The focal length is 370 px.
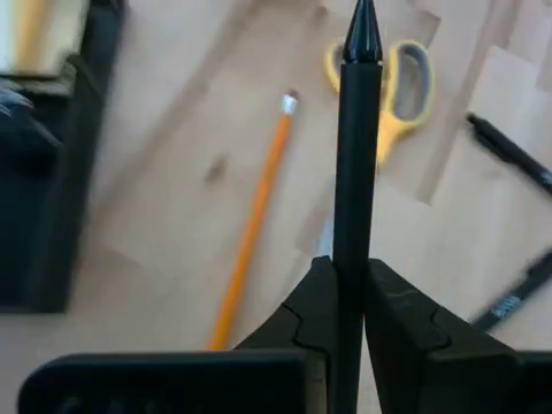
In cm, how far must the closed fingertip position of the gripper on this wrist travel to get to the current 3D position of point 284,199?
11.2

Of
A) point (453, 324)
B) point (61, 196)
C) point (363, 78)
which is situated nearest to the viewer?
point (453, 324)

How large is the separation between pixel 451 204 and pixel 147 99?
19.5 cm

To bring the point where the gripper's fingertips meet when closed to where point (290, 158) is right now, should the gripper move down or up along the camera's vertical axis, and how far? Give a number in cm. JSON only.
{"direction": "up", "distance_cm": 4.9}

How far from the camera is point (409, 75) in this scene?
248 mm

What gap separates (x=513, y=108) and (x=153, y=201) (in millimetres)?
246

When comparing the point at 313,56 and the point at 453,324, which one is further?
the point at 313,56

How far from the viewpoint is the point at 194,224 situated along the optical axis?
0.684 feet

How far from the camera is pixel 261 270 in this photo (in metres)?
0.202

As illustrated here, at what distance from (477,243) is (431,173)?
0.051 metres

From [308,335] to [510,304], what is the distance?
191 mm

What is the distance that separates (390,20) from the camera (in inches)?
10.46

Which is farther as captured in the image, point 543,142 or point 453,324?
point 543,142

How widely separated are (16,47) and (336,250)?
0.723 ft

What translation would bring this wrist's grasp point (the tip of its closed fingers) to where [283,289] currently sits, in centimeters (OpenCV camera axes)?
(-1.7, 2.4, 9.2)

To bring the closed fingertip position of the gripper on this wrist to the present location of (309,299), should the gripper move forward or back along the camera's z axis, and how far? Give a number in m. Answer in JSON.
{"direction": "back", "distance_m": 0.031}

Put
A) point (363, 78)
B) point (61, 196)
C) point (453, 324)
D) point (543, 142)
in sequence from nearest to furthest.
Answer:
point (453, 324), point (363, 78), point (61, 196), point (543, 142)

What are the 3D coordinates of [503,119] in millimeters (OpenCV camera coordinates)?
(158, -62, 244)

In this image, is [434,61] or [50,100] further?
[434,61]

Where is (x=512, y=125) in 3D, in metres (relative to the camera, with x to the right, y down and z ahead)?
(0.164, -0.057, 0.242)

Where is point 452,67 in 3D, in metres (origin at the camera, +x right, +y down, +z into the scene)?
(0.127, -0.100, 0.255)

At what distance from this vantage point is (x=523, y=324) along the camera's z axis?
20.0 cm

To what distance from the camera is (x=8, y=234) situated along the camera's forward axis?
7.48 inches

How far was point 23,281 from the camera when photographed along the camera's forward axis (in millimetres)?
184

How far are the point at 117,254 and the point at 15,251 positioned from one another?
43 millimetres

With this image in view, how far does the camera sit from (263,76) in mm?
243

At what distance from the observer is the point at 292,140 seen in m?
0.228
